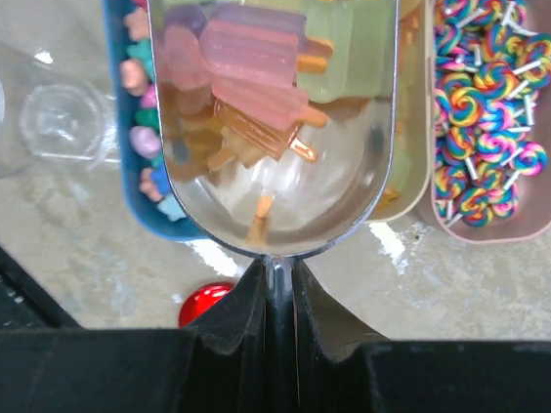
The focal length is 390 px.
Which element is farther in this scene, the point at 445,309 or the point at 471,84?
the point at 445,309

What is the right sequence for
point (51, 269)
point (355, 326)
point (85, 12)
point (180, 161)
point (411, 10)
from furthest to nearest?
point (51, 269) → point (85, 12) → point (411, 10) → point (180, 161) → point (355, 326)

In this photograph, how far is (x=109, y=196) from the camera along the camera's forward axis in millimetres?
293

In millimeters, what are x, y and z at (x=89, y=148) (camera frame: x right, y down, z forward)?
(-138, -43, 288)

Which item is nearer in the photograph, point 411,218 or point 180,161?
point 180,161

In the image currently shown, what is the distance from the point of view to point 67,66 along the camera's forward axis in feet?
0.92

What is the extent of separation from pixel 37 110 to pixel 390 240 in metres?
0.28

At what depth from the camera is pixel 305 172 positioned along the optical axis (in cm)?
12.3

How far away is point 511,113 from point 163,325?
30.4 cm

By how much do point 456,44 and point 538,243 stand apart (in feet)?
0.58

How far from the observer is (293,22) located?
0.380ft

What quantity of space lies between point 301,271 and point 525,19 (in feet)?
0.92

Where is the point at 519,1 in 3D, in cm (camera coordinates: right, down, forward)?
(17.3, -14.6, 27.0)

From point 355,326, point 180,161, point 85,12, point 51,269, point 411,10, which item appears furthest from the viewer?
point 51,269

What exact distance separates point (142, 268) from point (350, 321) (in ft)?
0.80

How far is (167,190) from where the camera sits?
0.27 m

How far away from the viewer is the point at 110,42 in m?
0.24

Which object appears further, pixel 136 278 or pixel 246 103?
pixel 136 278

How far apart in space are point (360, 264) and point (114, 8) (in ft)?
0.82

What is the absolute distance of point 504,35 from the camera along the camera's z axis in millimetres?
263

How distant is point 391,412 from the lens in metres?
0.03

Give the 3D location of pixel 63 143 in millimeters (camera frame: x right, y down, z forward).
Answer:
(-157, -47, 287)

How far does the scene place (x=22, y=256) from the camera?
0.968 ft
